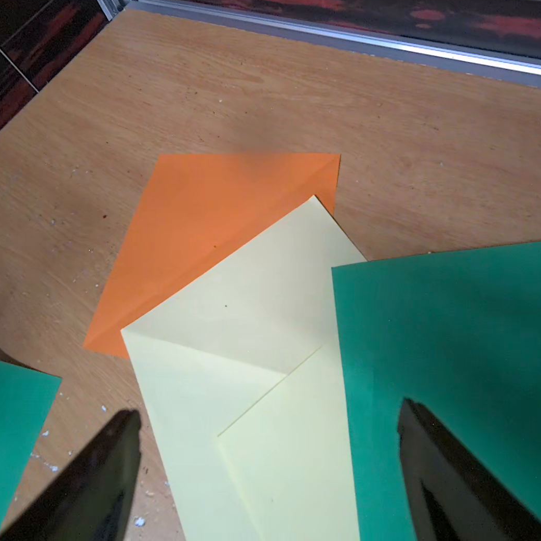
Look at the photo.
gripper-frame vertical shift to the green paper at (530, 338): 6.5 centimeters down
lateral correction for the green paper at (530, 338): right
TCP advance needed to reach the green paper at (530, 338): 10.1 centimeters
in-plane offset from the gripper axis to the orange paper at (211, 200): 4.8 centimeters to the left; 3.6 centimeters down
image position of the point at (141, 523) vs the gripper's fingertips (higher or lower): lower
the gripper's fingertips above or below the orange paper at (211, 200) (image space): below
